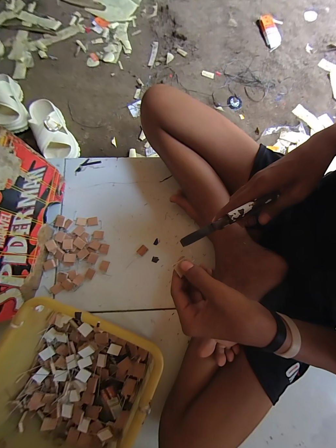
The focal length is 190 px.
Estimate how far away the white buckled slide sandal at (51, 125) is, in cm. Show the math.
Edge pixels: (36, 100), (65, 158)
Actual size across the view ≈ 20.6 cm
Apparent size = √((65 - 36)² + (158 - 100)²) = 65 px
Distance = focal length × actual size / apparent size = 190 × 20.6 / 65 = 60.2 cm
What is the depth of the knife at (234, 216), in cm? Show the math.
Edge pixels: (180, 242), (277, 196)
Actual size across the view ≈ 14.8 cm
Apparent size = √((277 - 180)² + (242 - 196)²) = 107 px
Distance = focal length × actual size / apparent size = 190 × 14.8 / 107 = 26.3 cm
